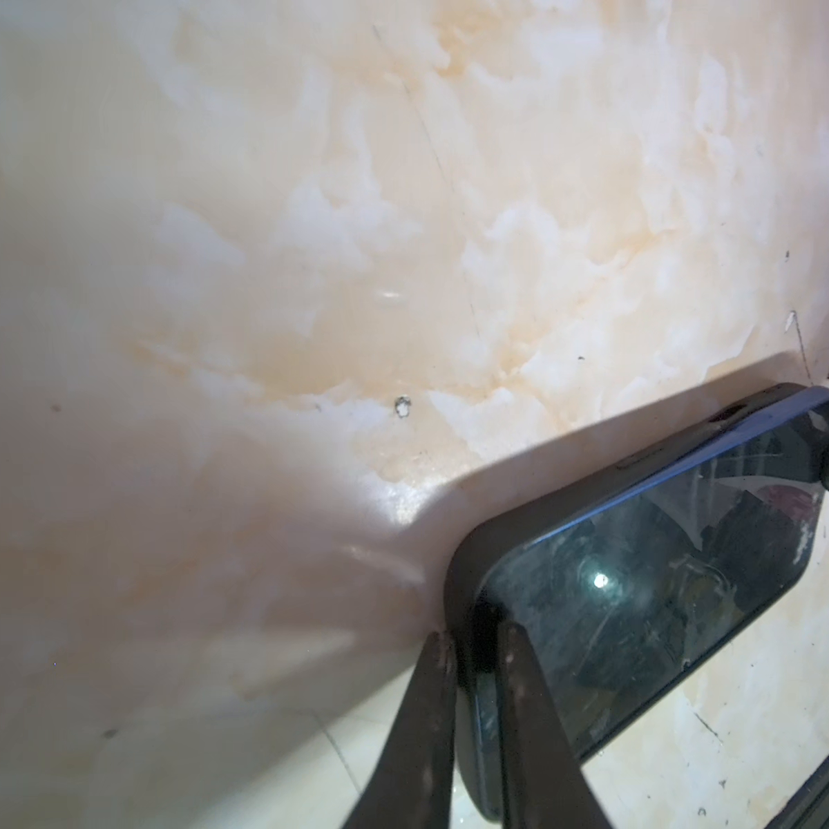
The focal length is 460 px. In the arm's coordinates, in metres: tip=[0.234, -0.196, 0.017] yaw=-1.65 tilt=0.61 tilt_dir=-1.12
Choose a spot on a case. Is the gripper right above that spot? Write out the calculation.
Case: pixel (459, 595)
Where the gripper would land: (468, 663)
Error right in the image ≈ -0.001 m
Error up in the image ≈ 0.013 m
Image right, in the arm's axes = (cos(yaw), sin(yaw)) = (cos(-1.65), sin(-1.65)) = (-0.079, -0.997)
Image up, in the arm's axes = (-sin(yaw), cos(yaw)) = (0.997, -0.079)
Move = error right · image right + error up · image up = -0.001 · (-0.079, -0.997) + 0.013 · (0.997, -0.079) = (0.013, 0.000) m
Target = tip + move = (0.234, -0.196) + (0.013, 0.000) = (0.247, -0.196) m
Distance to move = √(0.013² + 0.000²) = 0.013 m
Lined up (within 0.02 m)? 0.013 < 0.02, so yes
